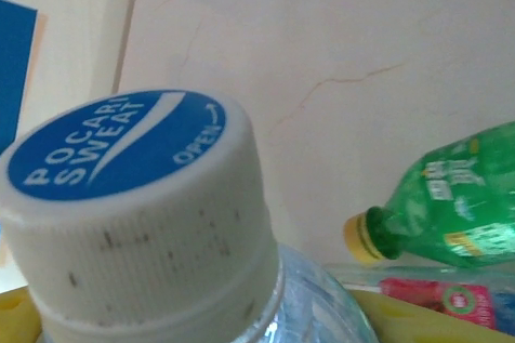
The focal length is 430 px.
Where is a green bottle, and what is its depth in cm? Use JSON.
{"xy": [467, 207], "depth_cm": 18.7}
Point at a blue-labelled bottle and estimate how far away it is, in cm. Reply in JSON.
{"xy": [174, 306], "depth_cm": 5.7}
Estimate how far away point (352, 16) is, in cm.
32.3
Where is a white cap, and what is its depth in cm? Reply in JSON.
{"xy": [129, 209], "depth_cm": 5.2}
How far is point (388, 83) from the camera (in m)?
0.291
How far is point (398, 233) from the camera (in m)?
0.227
